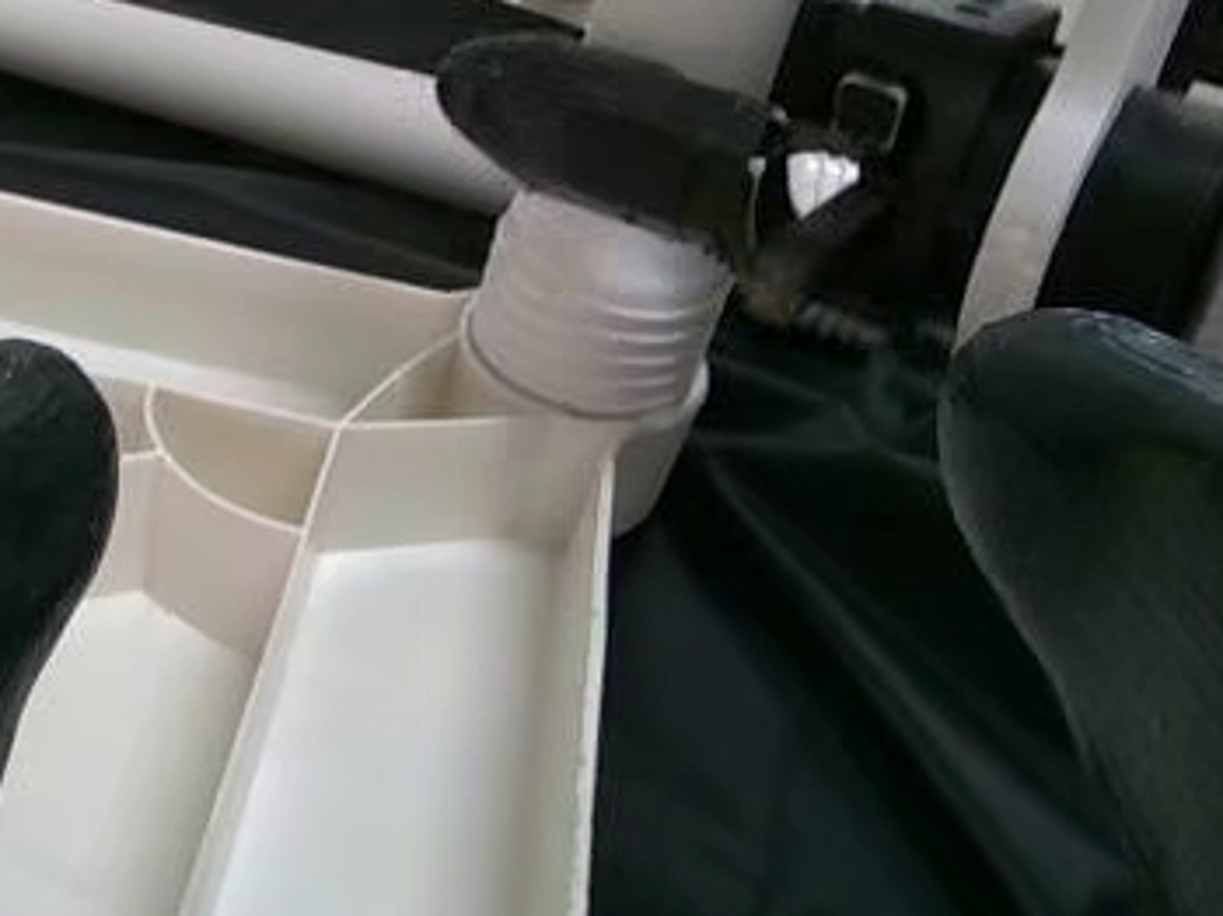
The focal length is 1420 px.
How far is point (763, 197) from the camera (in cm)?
24.1
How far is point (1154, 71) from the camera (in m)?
0.214
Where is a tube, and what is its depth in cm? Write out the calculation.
Position in the image: (330, 110)
Edges: (82, 92), (108, 2)
Span in pixels = √((108 - 82)² + (92 - 2)²) = 94 px
True span ≈ 2.6 cm
Depth = focal length × true span / span in pixels = 1420 × 2.6 / 94 = 39.3 cm
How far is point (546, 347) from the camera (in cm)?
27.7
